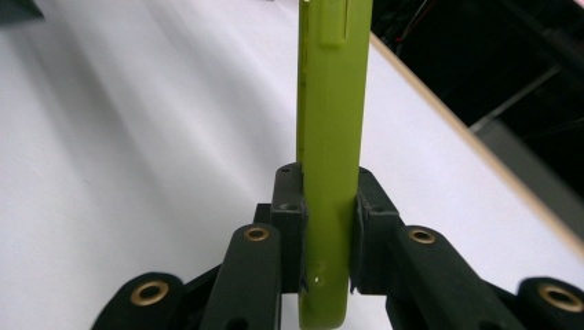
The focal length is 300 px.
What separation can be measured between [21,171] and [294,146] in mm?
148

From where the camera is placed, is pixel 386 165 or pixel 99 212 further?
pixel 386 165

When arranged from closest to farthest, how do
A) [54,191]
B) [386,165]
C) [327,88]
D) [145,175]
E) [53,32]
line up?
[327,88], [54,191], [145,175], [53,32], [386,165]

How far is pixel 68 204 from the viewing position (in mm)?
131

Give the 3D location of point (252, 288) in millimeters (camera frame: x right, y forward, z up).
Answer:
(-7, 53, -22)

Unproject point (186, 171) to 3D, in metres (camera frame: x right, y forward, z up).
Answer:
(-0.058, 0.166, -0.003)

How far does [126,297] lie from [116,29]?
0.21m

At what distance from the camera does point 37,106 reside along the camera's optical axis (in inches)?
5.86

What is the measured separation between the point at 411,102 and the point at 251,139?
0.746ft

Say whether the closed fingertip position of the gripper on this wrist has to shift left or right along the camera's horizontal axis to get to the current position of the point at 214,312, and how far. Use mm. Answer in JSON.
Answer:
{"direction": "left", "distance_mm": 21}

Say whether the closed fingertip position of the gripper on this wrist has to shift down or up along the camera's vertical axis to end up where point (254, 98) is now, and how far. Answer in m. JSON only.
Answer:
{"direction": "up", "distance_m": 0.059}

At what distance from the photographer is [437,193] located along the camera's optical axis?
0.26m

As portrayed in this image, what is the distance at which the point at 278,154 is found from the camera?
8.04 inches

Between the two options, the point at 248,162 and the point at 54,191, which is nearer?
the point at 54,191

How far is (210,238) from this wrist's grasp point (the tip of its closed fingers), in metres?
0.07

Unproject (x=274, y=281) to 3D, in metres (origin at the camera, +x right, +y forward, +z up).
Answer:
(-0.003, 0.055, -0.021)

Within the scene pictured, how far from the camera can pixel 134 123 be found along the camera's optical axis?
168 millimetres

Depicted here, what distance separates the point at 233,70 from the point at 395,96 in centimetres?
19.3

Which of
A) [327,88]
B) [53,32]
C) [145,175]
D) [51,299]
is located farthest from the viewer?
[53,32]

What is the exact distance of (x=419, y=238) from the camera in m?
0.07

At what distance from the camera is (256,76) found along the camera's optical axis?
244mm

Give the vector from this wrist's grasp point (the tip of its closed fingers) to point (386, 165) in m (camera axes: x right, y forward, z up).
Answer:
(0.072, 0.141, 0.008)

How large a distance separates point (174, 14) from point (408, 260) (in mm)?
260

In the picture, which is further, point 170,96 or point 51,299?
point 170,96

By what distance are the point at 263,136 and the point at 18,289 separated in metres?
0.14

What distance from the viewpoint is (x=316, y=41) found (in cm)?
6.9

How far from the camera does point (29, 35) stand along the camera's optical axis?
0.17 m
